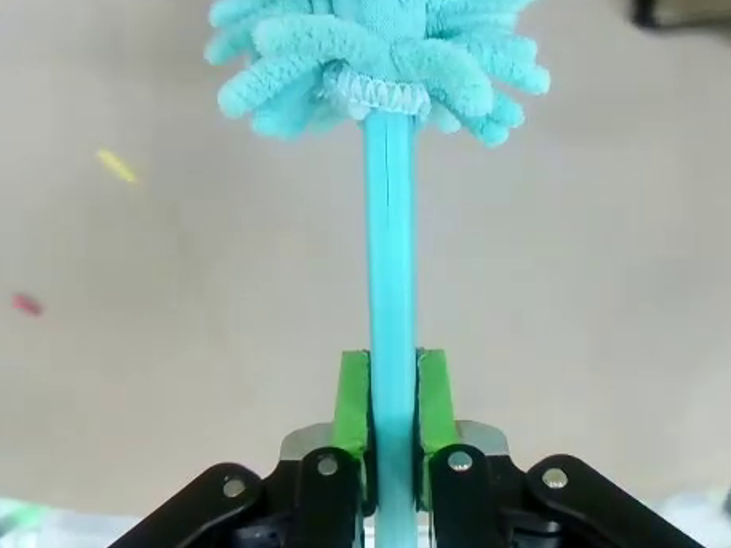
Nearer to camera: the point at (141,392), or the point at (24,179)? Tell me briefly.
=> The nearer one is the point at (24,179).
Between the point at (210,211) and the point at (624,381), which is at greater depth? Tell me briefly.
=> Farther: the point at (624,381)
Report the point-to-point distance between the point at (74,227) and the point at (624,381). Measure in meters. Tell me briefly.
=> ~0.450 m
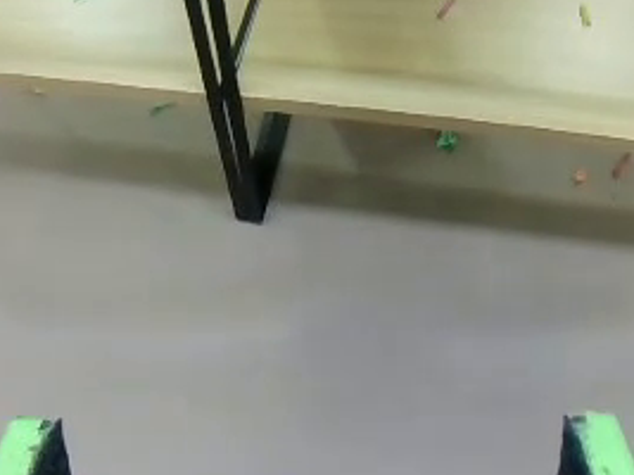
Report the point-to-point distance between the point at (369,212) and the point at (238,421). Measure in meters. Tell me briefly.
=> ~0.206 m
